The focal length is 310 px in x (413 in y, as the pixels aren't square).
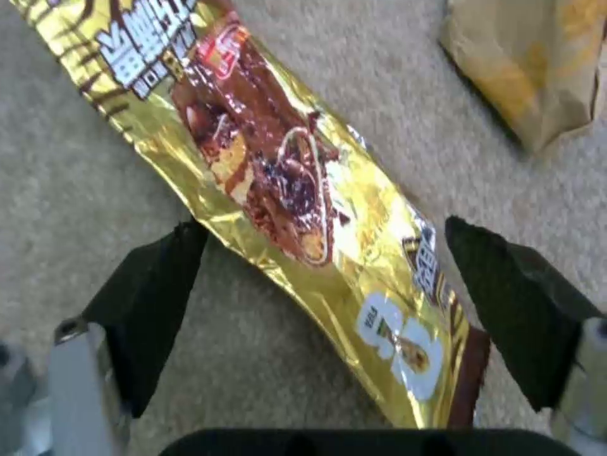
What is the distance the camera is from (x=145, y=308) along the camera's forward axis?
8.1cm

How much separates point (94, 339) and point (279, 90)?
0.10 meters

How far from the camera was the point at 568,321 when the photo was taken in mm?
72

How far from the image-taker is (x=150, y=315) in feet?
0.27

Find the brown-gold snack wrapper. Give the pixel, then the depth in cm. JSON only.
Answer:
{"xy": [278, 190], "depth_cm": 12.1}

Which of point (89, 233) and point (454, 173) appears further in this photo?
point (454, 173)

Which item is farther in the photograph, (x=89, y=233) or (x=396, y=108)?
(x=396, y=108)

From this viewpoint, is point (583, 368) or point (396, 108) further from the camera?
point (396, 108)

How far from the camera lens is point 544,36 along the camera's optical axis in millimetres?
138

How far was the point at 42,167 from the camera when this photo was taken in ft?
0.39

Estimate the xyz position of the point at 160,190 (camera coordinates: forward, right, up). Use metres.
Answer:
(0.123, -0.057, 0.012)

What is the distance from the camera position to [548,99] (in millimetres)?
143

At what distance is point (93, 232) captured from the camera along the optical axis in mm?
114

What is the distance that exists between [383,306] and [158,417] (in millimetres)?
82

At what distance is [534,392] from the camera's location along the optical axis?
82mm

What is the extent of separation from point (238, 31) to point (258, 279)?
0.275 ft

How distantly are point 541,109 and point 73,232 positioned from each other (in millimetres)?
207

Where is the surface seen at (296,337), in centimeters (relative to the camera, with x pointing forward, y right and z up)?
(11.8, -0.3, -3.1)
